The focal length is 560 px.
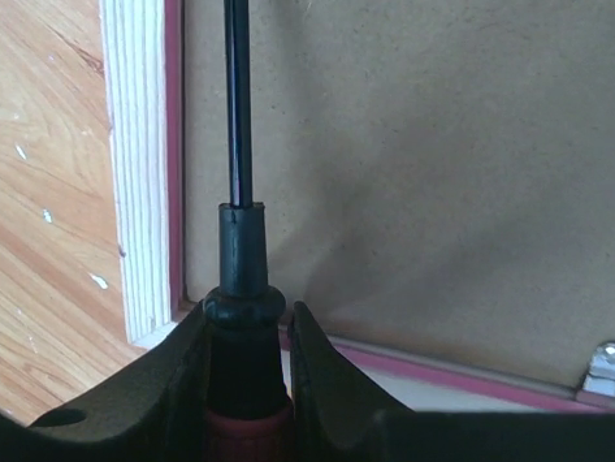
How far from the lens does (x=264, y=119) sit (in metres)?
0.134

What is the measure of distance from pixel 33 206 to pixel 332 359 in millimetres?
114

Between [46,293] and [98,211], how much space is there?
4.4 centimetres

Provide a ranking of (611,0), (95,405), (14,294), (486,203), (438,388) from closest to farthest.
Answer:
(95,405) → (611,0) → (486,203) → (438,388) → (14,294)

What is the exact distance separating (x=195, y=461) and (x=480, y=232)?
83mm

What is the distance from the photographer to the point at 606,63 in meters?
0.113

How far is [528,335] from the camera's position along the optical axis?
150mm

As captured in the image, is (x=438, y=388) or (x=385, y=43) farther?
(x=438, y=388)

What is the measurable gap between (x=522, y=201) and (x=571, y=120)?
2.1cm

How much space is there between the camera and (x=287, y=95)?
13.0 centimetres

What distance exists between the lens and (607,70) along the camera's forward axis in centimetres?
11.3

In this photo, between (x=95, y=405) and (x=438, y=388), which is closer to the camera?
(x=95, y=405)

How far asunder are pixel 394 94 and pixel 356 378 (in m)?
0.064

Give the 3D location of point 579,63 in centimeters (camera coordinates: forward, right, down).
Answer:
(11.4, 5.4, -3.3)

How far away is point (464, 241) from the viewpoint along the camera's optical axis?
140 mm

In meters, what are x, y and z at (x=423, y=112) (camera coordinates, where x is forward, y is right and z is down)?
(0.125, 0.025, -0.026)

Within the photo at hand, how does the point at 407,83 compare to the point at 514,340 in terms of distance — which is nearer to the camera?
the point at 407,83

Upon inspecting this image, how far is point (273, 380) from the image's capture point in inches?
4.57

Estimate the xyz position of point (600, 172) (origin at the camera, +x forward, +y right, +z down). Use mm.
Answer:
(124, 63, -13)

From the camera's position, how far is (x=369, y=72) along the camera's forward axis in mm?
123

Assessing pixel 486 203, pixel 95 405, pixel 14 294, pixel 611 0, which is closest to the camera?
pixel 95 405

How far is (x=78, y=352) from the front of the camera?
0.649ft

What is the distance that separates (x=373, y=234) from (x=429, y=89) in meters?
0.039
